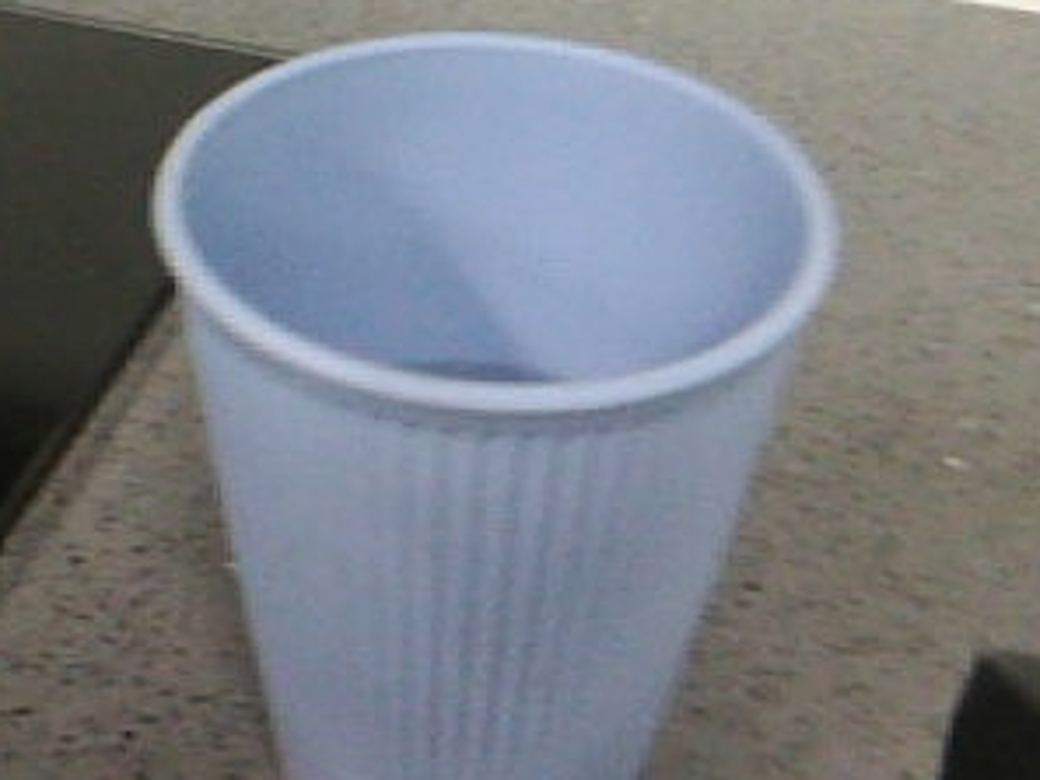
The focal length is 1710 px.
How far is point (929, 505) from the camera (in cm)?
33.0
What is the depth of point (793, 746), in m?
0.281
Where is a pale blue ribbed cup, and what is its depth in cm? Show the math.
Pixel: (505, 278)
Edge pixels: (285, 774), (566, 42)
Size in the image = sqrt((566 - 285)^2 + (774 - 42)^2) = 784 px
Real size ≈ 11.7 cm
Distance from the camera = focal length * real size / size in the image = 1710 * 11.7 / 784 = 25.5 cm
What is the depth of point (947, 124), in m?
0.445
